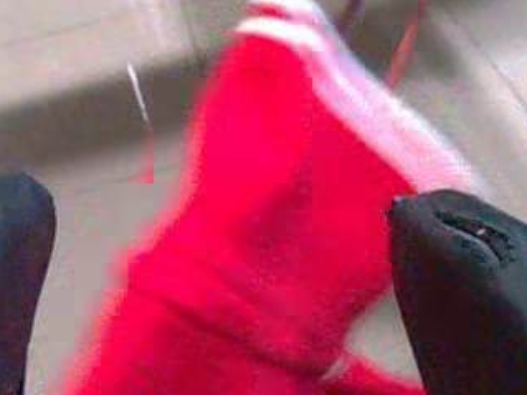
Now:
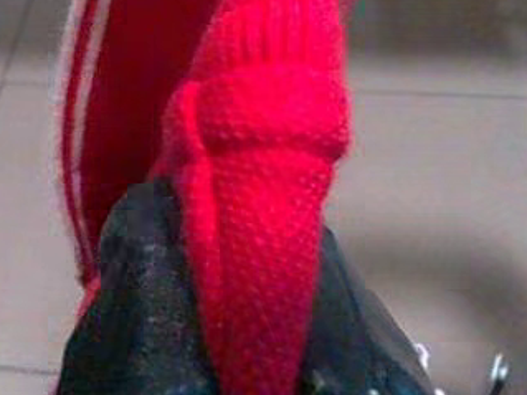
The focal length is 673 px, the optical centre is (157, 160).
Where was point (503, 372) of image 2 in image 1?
hidden
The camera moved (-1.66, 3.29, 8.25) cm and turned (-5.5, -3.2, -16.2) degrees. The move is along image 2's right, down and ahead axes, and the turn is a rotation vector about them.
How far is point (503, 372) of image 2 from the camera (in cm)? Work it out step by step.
Match in image 1: hidden, so can't triangulate
Depth: about 54.1 cm
